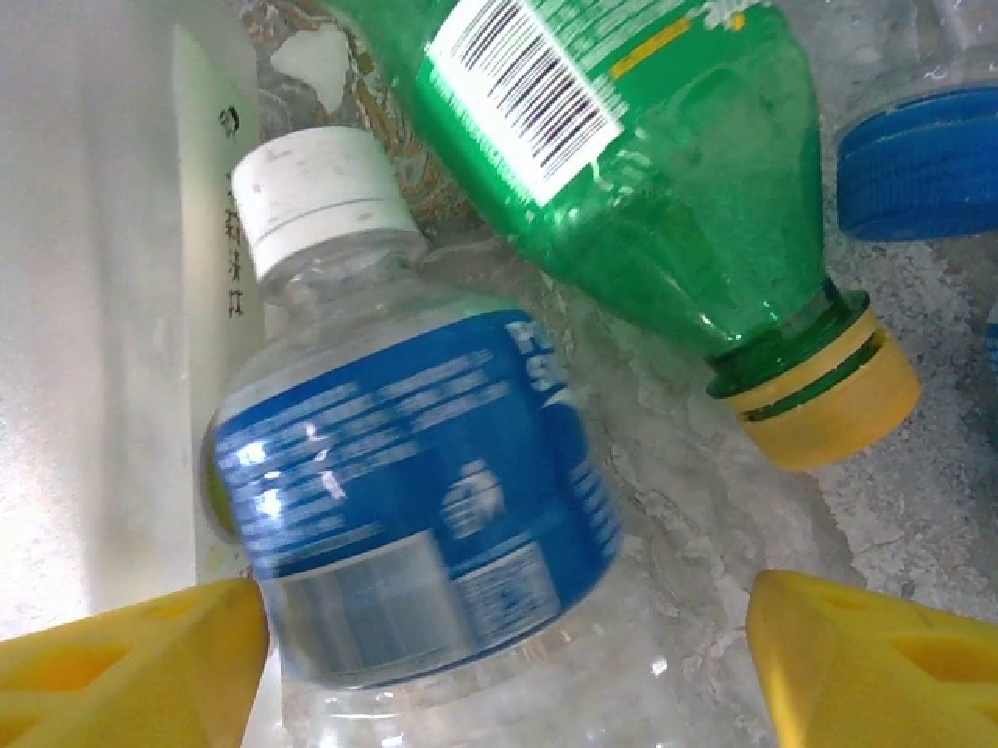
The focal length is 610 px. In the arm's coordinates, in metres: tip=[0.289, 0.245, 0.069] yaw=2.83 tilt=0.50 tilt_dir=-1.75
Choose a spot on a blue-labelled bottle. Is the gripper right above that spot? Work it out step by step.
Blue-labelled bottle: at (414, 499)
Spot straight below the gripper: (508, 605)
Error right in the image ≈ -0.011 m
Error up in the image ≈ 0.018 m
Image right, in the arm's axes = (cos(yaw), sin(yaw)) = (cos(2.83), sin(2.83)) = (-0.952, 0.307)
Image up, in the arm's axes = (-sin(yaw), cos(yaw)) = (-0.307, -0.952)
Move = error right × image right + error up × image up = -0.011 × (-0.952, 0.307) + 0.018 × (-0.307, -0.952) = (0.005, -0.021) m
Goal = tip + move = (0.289, 0.245) + (0.005, -0.021) = (0.294, 0.224) m
Length of the move = √(0.005² + (-0.021)²) = 0.022 m
Lined up (within 0.02 m)? 0.022 ≥ 0.02, so no
